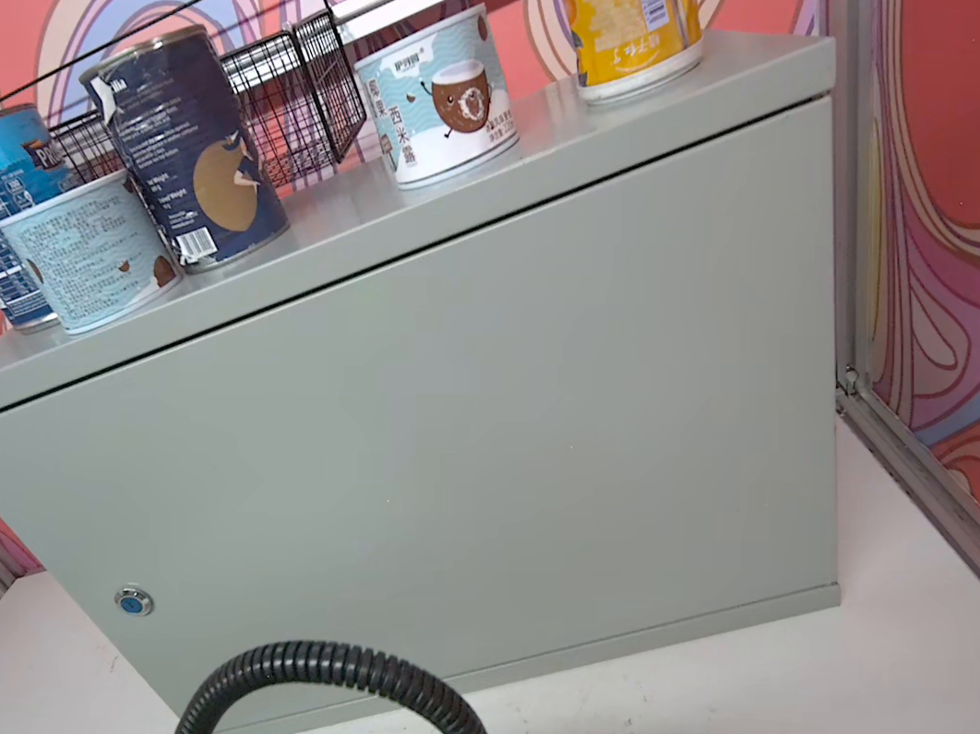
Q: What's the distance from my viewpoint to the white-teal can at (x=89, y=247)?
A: 33.6 centimeters
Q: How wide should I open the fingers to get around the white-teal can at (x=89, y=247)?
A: 6.9 centimeters
